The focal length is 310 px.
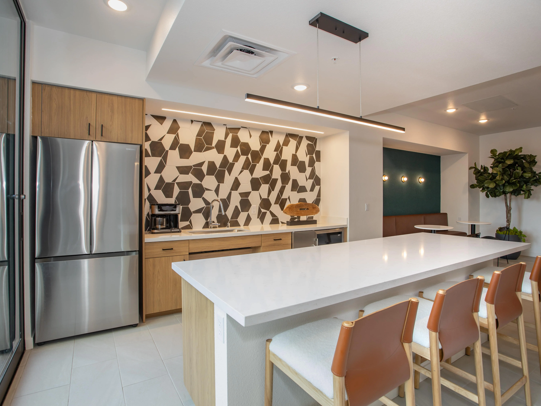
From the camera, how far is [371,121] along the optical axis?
2682 millimetres

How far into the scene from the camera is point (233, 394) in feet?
4.59

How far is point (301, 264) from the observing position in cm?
186

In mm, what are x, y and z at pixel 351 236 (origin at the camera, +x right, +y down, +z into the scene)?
(1213, 496, 4605)

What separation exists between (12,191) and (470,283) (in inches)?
118

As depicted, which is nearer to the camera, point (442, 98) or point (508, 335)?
point (508, 335)

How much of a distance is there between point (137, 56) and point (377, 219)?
13.1 ft

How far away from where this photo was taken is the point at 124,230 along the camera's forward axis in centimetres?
292

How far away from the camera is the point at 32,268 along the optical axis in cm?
260

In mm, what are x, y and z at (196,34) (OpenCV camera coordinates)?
(-539, -1224, 2248)

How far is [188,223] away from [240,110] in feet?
5.00

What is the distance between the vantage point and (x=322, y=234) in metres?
4.35

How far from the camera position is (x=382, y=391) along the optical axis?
1158 mm

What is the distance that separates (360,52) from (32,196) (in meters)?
2.95

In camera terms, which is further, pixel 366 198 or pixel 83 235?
pixel 366 198

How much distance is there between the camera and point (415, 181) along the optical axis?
6.53m

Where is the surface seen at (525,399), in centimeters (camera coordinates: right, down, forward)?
(160, 123, 194)

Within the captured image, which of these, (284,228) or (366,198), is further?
(366,198)

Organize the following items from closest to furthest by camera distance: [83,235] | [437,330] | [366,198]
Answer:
1. [437,330]
2. [83,235]
3. [366,198]

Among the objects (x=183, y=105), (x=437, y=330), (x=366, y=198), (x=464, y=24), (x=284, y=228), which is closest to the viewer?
(x=437, y=330)

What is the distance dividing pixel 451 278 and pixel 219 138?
3071mm

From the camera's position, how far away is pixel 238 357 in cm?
141

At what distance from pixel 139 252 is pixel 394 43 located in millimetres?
2940
